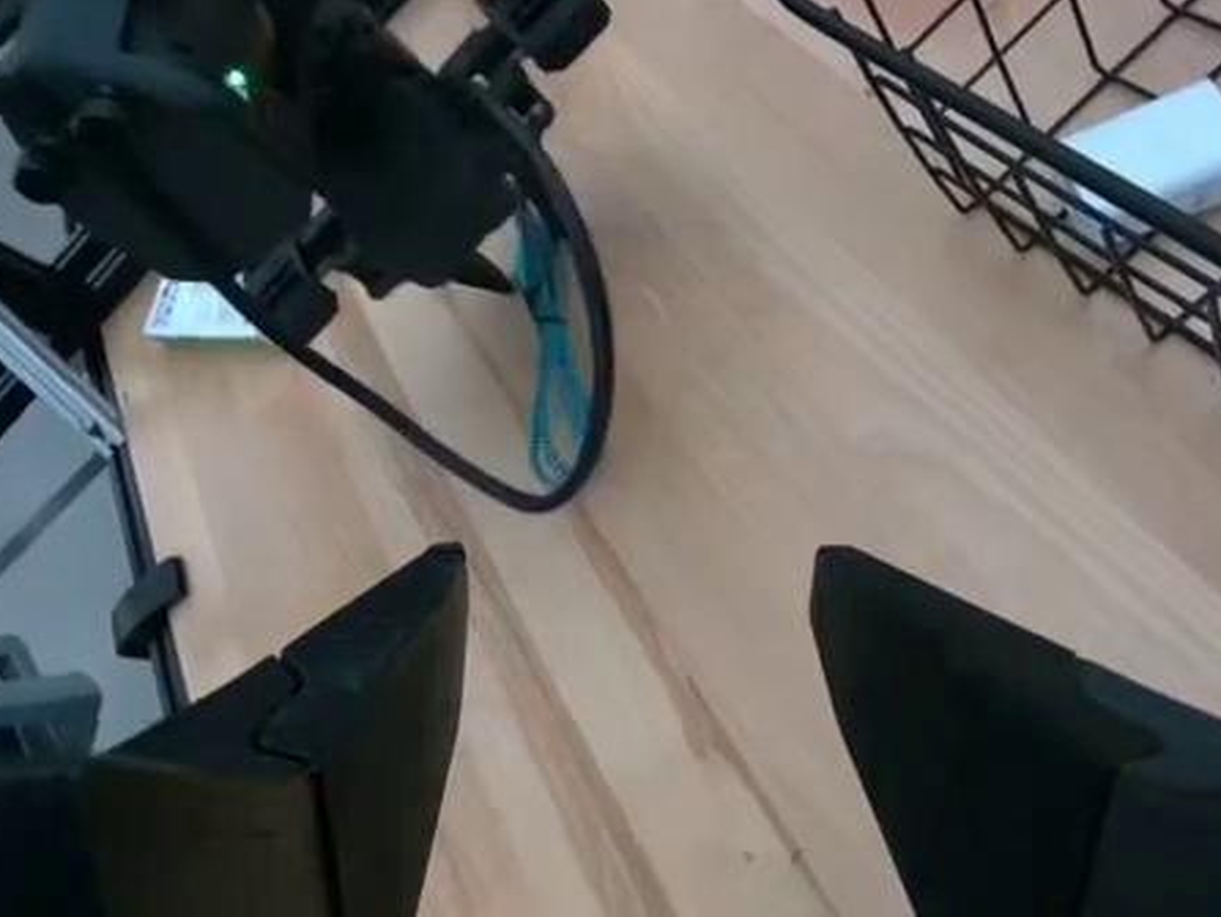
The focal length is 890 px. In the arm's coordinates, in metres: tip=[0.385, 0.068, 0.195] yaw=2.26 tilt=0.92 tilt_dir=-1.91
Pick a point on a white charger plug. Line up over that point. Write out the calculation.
White charger plug: pixel (1170, 143)
Where the gripper would land: (972, 708)
Gap right in the picture: about 0.084 m
Gap up in the picture: about 0.151 m
Picture right, in the arm's axes = (cos(yaw), sin(yaw)) = (cos(2.26), sin(2.26)) = (-0.636, 0.772)
Picture up, in the arm's axes = (-sin(yaw), cos(yaw)) = (-0.772, -0.636)
Move = gap right * picture right + gap up * picture up = 0.084 * (-0.636, 0.772) + 0.151 * (-0.772, -0.636) = (-0.170, -0.031) m
Goal = tip + move = (0.385, 0.068) + (-0.170, -0.031) = (0.215, 0.037) m
Length of the move = sqrt((-0.170)^2 + (-0.031)^2) = 0.173 m
Lined up already (within 0.02 m)? 0.173 >= 0.02, so no
